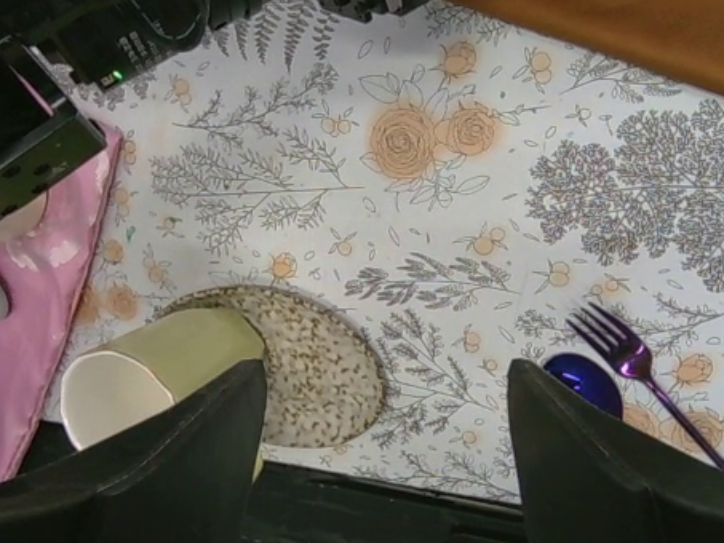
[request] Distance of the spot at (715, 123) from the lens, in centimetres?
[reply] The spot at (715, 123) is at a depth of 31.5 centimetres.
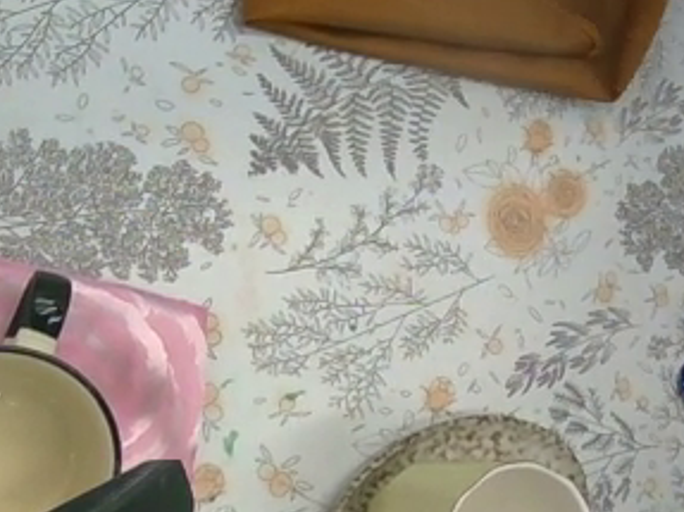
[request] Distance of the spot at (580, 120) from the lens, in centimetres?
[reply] The spot at (580, 120) is at a depth of 59.1 centimetres.
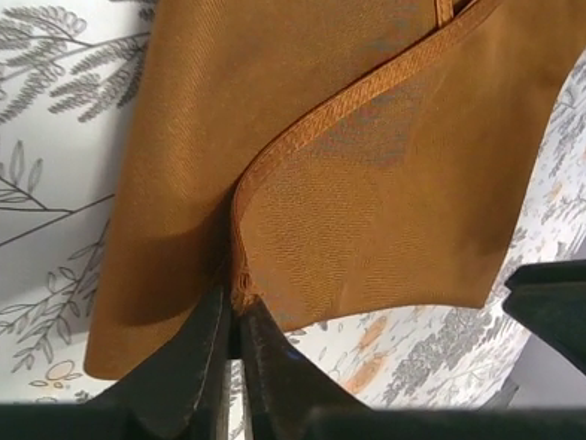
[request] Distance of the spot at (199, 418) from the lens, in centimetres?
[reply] The spot at (199, 418) is at a depth of 6.8 centimetres.
